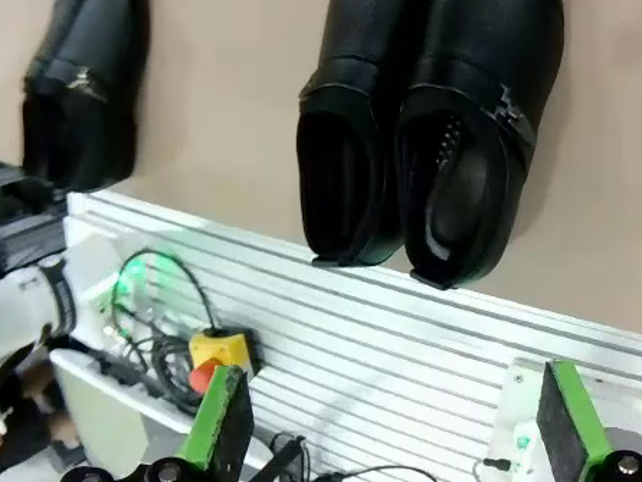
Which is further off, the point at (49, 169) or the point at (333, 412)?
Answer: In terms of distance to the camera, between the point at (49, 169) and the point at (333, 412) the larger belongs to the point at (333, 412).
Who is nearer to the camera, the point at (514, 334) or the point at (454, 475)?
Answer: Between the point at (514, 334) and the point at (454, 475), the one more in the foreground is the point at (514, 334).
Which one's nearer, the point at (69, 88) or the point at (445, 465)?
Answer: Of the point at (69, 88) and the point at (445, 465), the camera is closer to the point at (69, 88).
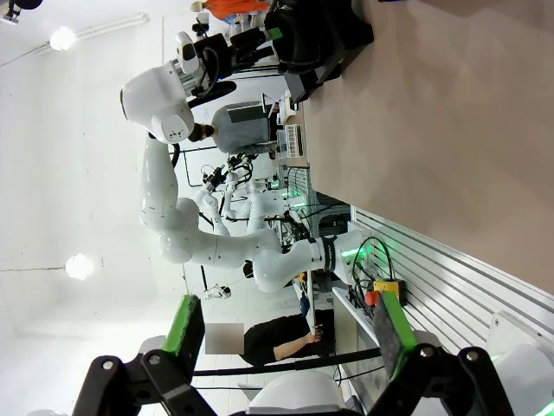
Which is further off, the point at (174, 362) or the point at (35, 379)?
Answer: In terms of distance to the camera, between the point at (174, 362) and the point at (35, 379) the larger belongs to the point at (35, 379).
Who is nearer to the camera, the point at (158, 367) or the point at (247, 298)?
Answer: Between the point at (158, 367) and the point at (247, 298), the one more in the foreground is the point at (158, 367).
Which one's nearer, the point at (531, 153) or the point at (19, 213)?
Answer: Of the point at (531, 153) and the point at (19, 213), the camera is closer to the point at (531, 153).
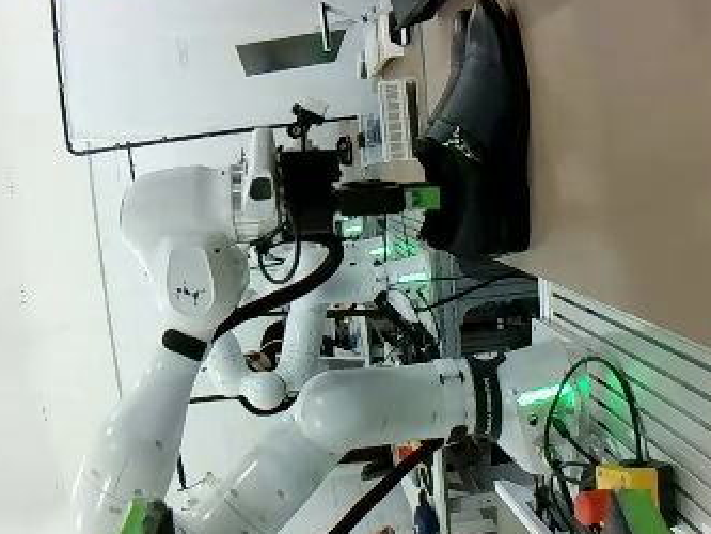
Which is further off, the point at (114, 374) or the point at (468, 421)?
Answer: In terms of distance to the camera, between the point at (114, 374) and the point at (468, 421) the larger belongs to the point at (114, 374).
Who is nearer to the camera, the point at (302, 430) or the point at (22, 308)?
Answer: Between the point at (302, 430) and the point at (22, 308), the one more in the foreground is the point at (302, 430).
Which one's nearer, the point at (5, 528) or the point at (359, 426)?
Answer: Of the point at (5, 528) and the point at (359, 426), the camera is closer to the point at (359, 426).
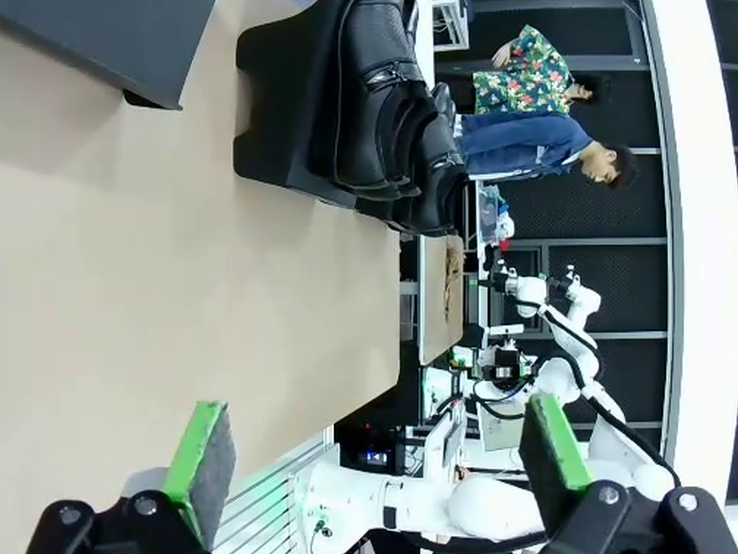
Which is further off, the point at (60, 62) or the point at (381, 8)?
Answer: In terms of distance to the camera, between the point at (60, 62) and the point at (381, 8) the larger belongs to the point at (381, 8).
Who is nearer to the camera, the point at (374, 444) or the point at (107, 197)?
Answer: Between the point at (374, 444) and the point at (107, 197), the one more in the foreground is the point at (107, 197).
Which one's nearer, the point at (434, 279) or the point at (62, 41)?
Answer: Of the point at (434, 279) and the point at (62, 41), the camera is closer to the point at (62, 41).
